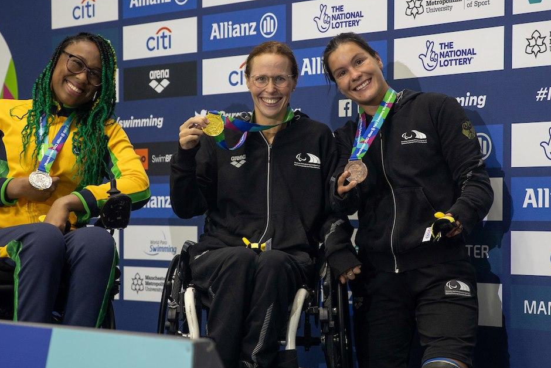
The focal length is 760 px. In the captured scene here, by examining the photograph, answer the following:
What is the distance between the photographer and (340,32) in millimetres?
3632

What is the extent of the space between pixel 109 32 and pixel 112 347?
3.25 metres

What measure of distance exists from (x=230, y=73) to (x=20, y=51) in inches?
61.4

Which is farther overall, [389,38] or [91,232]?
[389,38]

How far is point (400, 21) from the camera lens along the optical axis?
3456 mm

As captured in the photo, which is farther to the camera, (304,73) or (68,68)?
(304,73)

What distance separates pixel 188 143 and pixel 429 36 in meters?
1.25

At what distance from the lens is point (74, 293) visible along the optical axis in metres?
2.55

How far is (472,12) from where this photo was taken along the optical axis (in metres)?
3.27

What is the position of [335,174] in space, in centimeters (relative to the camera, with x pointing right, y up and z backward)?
(23, 4, -292)

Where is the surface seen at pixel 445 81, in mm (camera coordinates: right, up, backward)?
(739, 445, -3334)

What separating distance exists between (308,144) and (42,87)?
1083mm

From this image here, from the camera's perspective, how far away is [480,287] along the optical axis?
10.6 ft

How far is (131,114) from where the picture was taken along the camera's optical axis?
4.30 m

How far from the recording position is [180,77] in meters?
4.11

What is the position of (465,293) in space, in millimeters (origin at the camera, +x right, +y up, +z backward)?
(694, -400, -2799)

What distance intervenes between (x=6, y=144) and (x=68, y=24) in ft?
5.89

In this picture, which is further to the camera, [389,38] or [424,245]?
[389,38]

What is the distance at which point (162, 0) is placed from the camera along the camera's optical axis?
418cm

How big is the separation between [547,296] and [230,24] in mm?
2034

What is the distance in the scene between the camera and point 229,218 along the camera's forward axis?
2932 mm
